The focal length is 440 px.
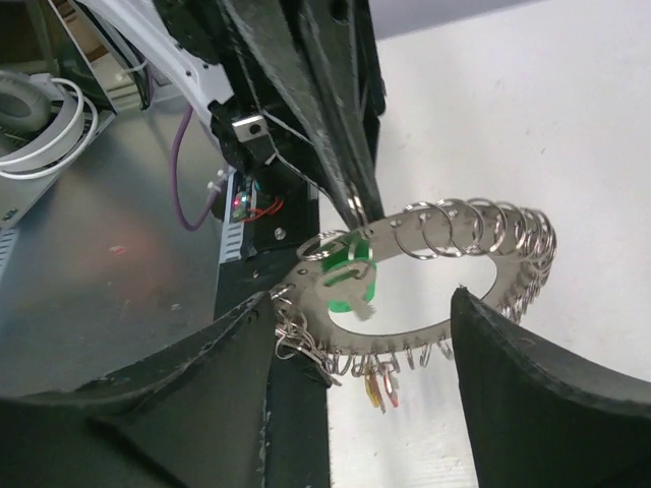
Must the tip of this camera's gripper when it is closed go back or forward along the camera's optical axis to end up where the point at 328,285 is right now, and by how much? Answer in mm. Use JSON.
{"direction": "forward", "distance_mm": 33}

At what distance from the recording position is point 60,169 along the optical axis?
69.9 centimetres

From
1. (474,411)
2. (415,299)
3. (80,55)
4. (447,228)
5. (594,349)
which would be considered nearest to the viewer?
(474,411)

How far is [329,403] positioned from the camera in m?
0.41

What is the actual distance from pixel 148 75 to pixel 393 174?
1.600ft

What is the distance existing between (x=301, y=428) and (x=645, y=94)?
0.54m

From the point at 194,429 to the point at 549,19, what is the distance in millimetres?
712

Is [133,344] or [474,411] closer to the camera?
[474,411]

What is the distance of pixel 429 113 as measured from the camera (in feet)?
1.87

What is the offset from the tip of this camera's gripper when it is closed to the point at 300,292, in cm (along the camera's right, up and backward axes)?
(-2.3, -0.2, -4.6)

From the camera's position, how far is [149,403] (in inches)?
2.58

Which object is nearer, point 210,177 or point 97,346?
point 97,346

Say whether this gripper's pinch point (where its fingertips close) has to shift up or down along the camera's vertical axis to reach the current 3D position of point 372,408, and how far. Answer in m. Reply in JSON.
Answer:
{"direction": "down", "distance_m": 0.132}

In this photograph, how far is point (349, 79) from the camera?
17.7 cm

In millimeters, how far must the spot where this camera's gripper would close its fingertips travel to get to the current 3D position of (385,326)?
295

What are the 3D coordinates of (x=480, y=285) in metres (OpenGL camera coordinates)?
(0.155, -0.041, -0.426)

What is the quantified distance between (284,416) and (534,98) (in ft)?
1.55

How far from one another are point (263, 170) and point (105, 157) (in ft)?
1.13

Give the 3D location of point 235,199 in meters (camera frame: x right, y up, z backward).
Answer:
(-0.115, 0.057, -0.585)

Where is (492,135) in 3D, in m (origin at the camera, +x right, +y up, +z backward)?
(0.205, 0.132, -0.520)

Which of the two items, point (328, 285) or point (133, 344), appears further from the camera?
point (133, 344)

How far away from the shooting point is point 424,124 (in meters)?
0.56

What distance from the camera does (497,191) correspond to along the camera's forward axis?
0.48 m

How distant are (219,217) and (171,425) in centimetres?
52.5

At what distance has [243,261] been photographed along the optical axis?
0.53 m

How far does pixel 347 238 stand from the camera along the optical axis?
0.548 feet

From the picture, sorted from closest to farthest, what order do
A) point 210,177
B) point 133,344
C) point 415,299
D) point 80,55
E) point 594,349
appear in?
point 594,349, point 415,299, point 133,344, point 210,177, point 80,55
